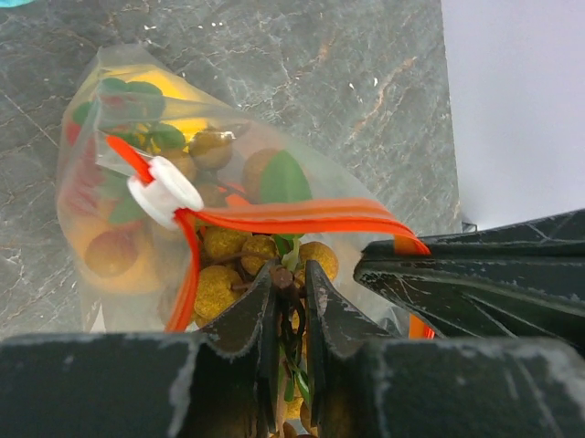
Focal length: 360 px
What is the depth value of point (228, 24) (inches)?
It's about 12.8 inches away.
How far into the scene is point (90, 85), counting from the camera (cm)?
That's 25.3 centimeters.
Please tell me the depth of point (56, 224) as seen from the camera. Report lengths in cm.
Point (56, 224) sits about 25.9 centimeters away.
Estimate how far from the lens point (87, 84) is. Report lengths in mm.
It's roughly 254 millimeters from the lens.
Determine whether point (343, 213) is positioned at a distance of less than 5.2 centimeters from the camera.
no
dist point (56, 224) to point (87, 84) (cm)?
Around 10.5 centimeters, point to point.
